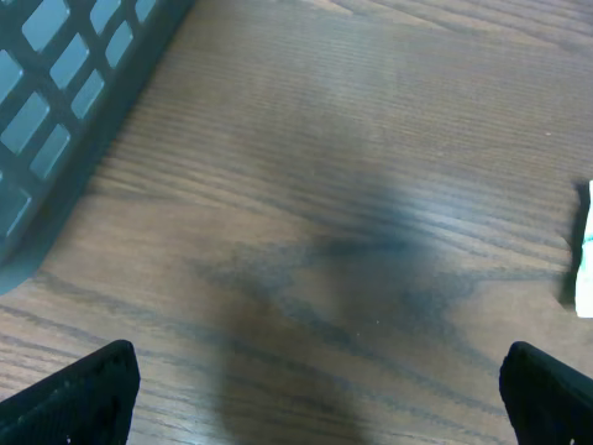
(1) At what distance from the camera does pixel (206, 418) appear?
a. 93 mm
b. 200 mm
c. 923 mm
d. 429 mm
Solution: b.
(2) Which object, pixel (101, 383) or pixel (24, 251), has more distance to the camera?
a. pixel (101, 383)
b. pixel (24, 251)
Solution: b.
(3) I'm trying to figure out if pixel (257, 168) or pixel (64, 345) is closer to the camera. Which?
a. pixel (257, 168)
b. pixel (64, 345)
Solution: b.
